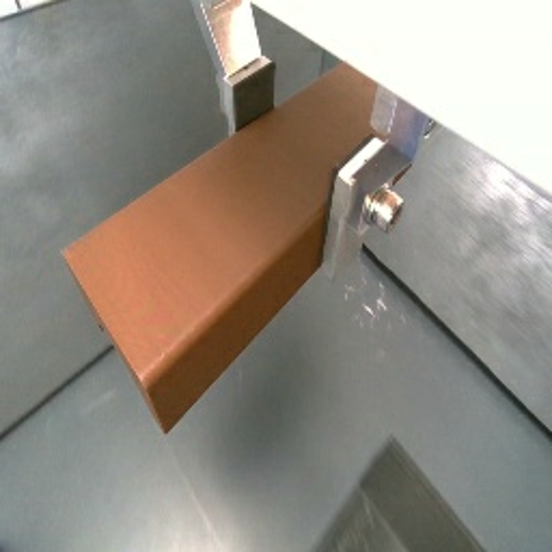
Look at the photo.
Q: Of the point at <494, 404> and the point at <380, 257>, which sits deeper in the scene?
A: The point at <380, 257>.
Q: Using depth, how far is the point at <494, 404> from the point at <182, 525> (cm)? No need to be exact.
A: 28 centimetres.
Q: If you stretched a string from the point at <399, 61> straight to the point at <91, 158>, how long would it be (cm)? No need to be exact.
A: 29 centimetres.
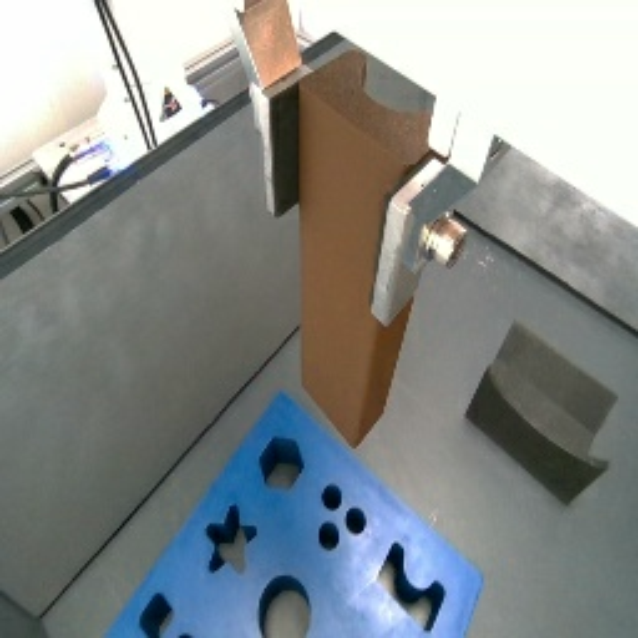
Q: Of the point at <385, 315> and the point at <63, 579>, which sits deeper in the scene?
A: The point at <63, 579>.
Q: Using depth, how far is the point at <524, 310> from the point at <123, 130> (cm)? No need to be exact.
A: 60 centimetres.
Q: If you stretched a string from the point at <63, 579> straight to the point at <46, 342>, how long would it be (cm)? No need to be exact.
A: 17 centimetres.
